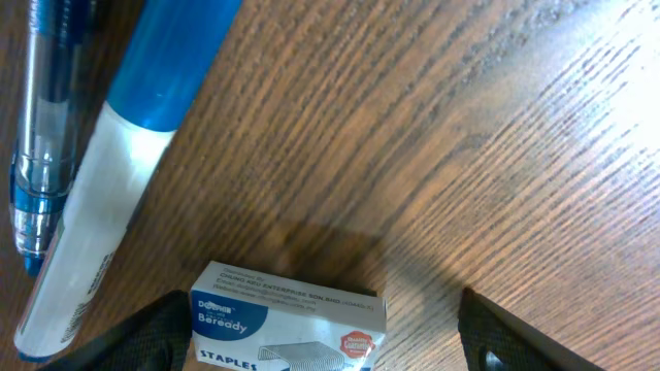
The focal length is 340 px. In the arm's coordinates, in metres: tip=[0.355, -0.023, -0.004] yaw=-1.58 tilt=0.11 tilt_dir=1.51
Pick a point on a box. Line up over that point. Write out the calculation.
Box: pixel (278, 324)
Going straight down, the gripper lands at: (326, 307)
Error right in the picture ~ -0.011 m
Error up in the picture ~ 0.002 m
Picture right, in the arm's axes = (cos(yaw), sin(yaw)) = (cos(-1.58), sin(-1.58)) = (-0.009, -1.000)
Picture up, in the arm's axes = (-sin(yaw), cos(yaw)) = (1.000, -0.009)
Move = error right * picture right + error up * picture up = -0.011 * (-0.009, -1.000) + 0.002 * (1.000, -0.009) = (0.002, 0.011) m
Target = tip + move = (0.355, -0.023) + (0.002, 0.011) = (0.357, -0.012) m
Distance to move = sqrt(0.002**2 + 0.011**2) = 0.011 m
Lined up to begin with (within 0.02 m)? 0.011 < 0.02, so yes
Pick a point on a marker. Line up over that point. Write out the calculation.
Marker: pixel (182, 29)
Going straight down, the gripper lands at: (326, 307)
Error right in the picture ~ -0.026 m
Error up in the picture ~ 0.072 m
Picture right, in the arm's axes = (cos(yaw), sin(yaw)) = (cos(-1.58), sin(-1.58)) = (-0.009, -1.000)
Picture up, in the arm's axes = (-sin(yaw), cos(yaw)) = (1.000, -0.009)
Move = error right * picture right + error up * picture up = -0.026 * (-0.009, -1.000) + 0.072 * (1.000, -0.009) = (0.072, 0.025) m
Target = tip + move = (0.355, -0.023) + (0.072, 0.025) = (0.427, 0.002) m
Distance to move = sqrt(0.072**2 + 0.025**2) = 0.076 m
Lined up to begin with (within 0.02 m)? 0.076 >= 0.02, so no
